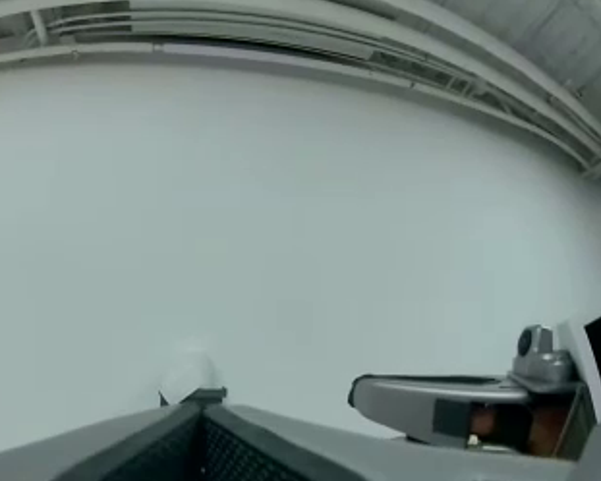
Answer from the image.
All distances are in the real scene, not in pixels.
Query: Please give distance of the point at (242,205) from the point at (171,153).
Result: 0.34 meters
Query: What's the spatial distance between the point at (402,211) and the point at (428,244)?
Result: 0.17 meters
Query: Checking: how far is the point at (424,134) from my camera right now?
Result: 1.56 meters
Query: Work out how far the point at (242,205) is from the camera's viewpoint.
Result: 0.98 meters
Query: In terms of distance from the camera, by what margin does the point at (428,244) exceed the point at (171,153)?
Result: 0.25 meters
Query: If I drew a straight line from the point at (424,134) to the point at (377,174), how long would it be?
Result: 0.51 meters
Query: Compute the depth of the point at (402,211) in camera coordinates.
Result: 1.25 meters
